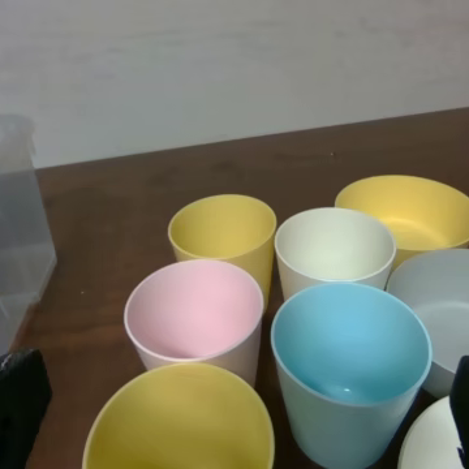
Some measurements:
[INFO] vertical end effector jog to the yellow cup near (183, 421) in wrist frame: 10.3cm down
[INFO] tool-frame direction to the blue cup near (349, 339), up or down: down
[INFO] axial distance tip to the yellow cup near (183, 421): 8.1cm
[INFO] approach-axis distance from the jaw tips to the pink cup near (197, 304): 15.9cm
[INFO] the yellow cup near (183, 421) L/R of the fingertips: left
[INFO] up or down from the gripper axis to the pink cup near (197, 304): down
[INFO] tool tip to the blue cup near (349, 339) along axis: 13.1cm
